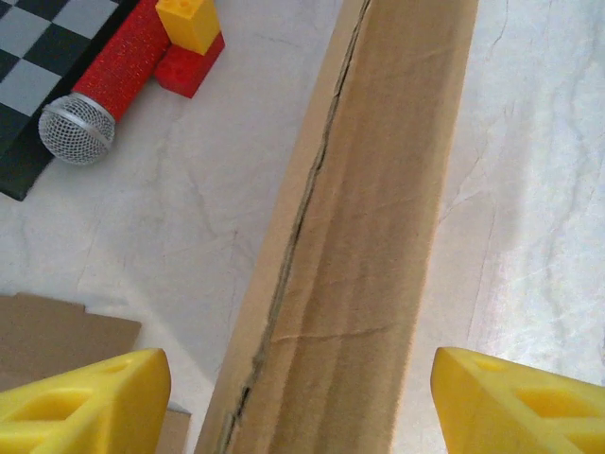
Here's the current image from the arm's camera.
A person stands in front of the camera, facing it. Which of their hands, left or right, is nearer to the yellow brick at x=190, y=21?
right
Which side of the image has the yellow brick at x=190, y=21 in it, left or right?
left
